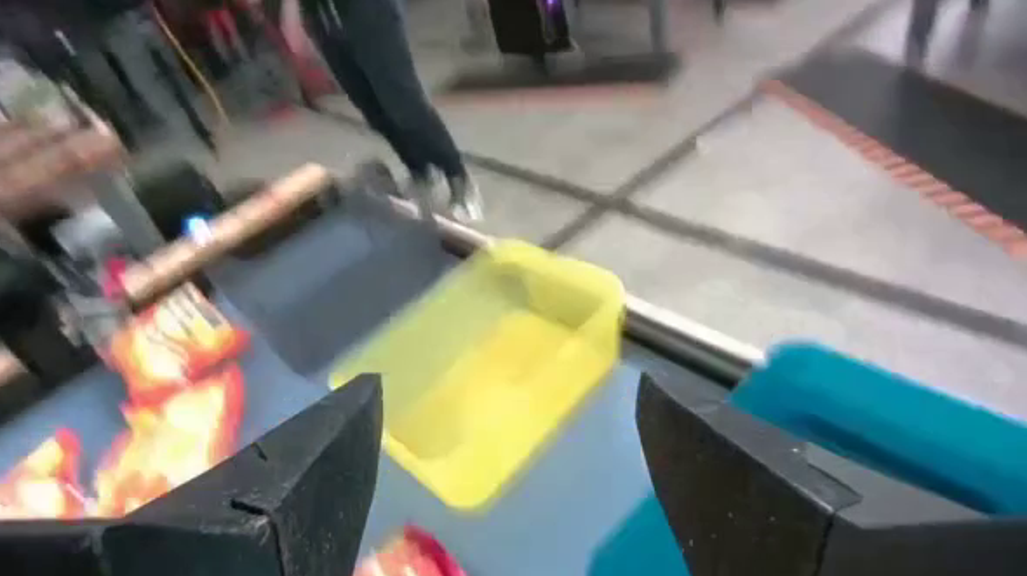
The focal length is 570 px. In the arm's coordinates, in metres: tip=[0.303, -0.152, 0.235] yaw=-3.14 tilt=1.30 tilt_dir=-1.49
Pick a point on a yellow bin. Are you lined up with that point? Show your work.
Yellow bin: pixel (500, 361)
Going straight down, the gripper lands: below the image
Offset right in the image ≈ -0.053 m
Offset up in the image ≈ 0.259 m
Image right, in the arm's axes = (cos(yaw), sin(yaw)) = (cos(-3.14), sin(-3.14)) = (-1.000, -0.002)
Image up, in the arm's axes = (-sin(yaw), cos(yaw)) = (0.002, -1.000)
Move = offset right × image right + offset up × image up = -0.053 × (-1.000, -0.002) + 0.259 × (0.002, -1.000) = (0.054, -0.259) m
Goal = tip + move = (0.303, -0.152) + (0.054, -0.259) = (0.357, -0.411) m
Length of the move = √(0.054² + (-0.259)²) = 0.265 m
Lined up (within 0.02 m)? 0.265 ≥ 0.02, so no
